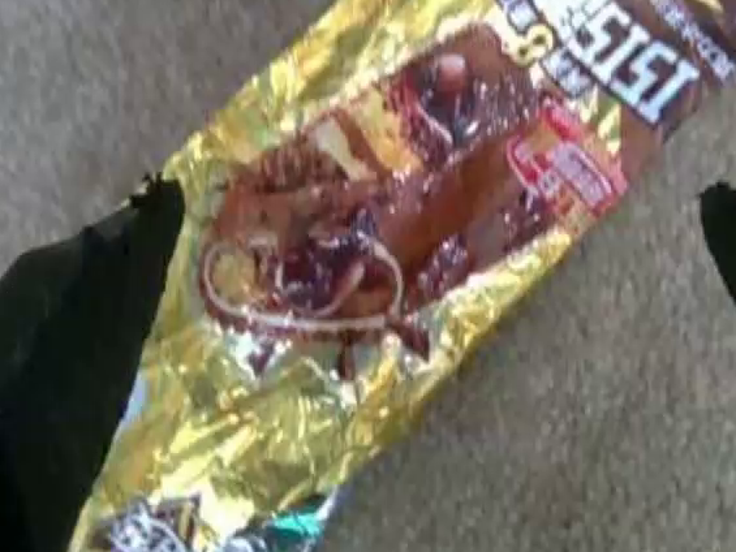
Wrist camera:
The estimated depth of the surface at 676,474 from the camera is 153 millimetres.
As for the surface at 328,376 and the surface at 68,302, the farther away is the surface at 328,376.
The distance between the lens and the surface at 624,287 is 156 millimetres.
